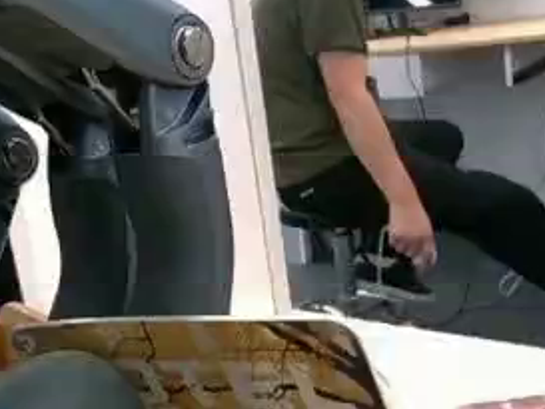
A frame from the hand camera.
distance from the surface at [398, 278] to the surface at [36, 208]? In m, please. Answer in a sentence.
I'd say 1.64 metres.
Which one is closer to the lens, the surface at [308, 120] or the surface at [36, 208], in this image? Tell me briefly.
Closer: the surface at [36, 208]
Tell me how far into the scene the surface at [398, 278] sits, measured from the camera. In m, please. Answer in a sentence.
It's about 2.00 metres away.
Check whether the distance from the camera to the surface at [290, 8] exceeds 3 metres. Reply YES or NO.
NO
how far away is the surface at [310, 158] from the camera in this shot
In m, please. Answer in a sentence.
The depth is 1.84 metres.
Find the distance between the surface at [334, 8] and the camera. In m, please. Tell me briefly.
Somewhere near 1.75 metres.
